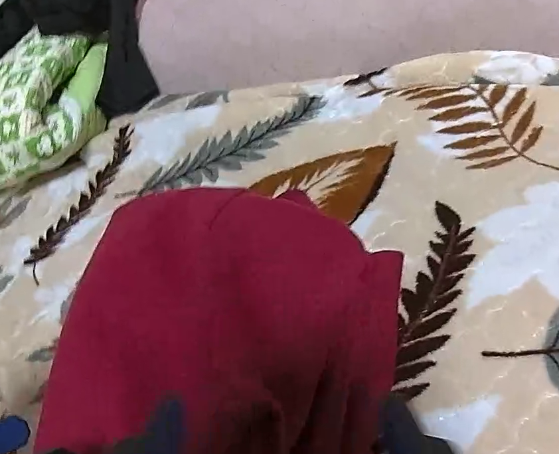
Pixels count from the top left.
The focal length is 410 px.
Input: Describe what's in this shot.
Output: A folded dark red cloth lies on a beige fabric with a leaf pattern, with green-and-white and black fabric at the upper left and a plain pinkish surface behind.
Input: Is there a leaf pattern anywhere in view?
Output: Yes, there is.
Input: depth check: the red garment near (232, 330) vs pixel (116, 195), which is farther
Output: pixel (116, 195)
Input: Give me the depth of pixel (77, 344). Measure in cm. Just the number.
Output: 21.5
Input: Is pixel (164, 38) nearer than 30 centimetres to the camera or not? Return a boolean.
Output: false
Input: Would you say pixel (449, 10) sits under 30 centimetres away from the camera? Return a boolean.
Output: false
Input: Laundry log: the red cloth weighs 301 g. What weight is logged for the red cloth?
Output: 301 g
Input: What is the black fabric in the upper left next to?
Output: It's next to the green and white patterned fabric.
